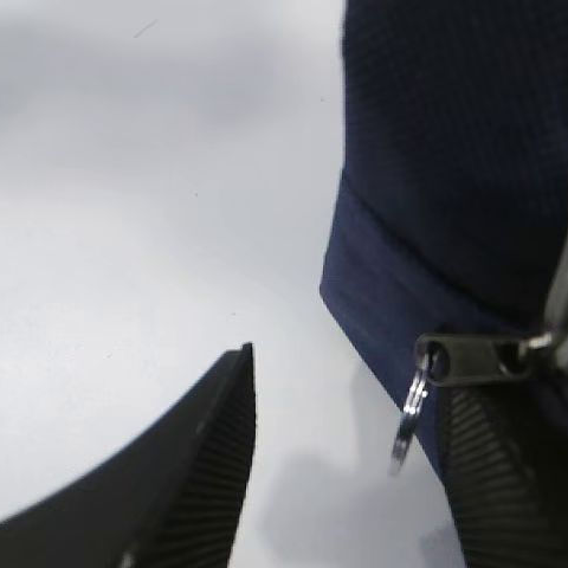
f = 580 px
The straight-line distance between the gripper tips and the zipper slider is 1.0 in.
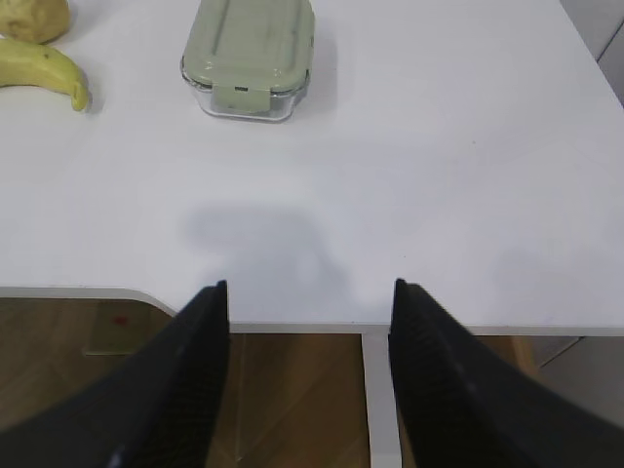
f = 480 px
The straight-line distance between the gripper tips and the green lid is 12.5 in.
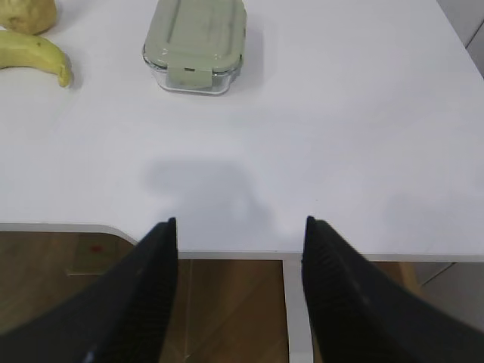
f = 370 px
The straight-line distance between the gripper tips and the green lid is 12.7 in.
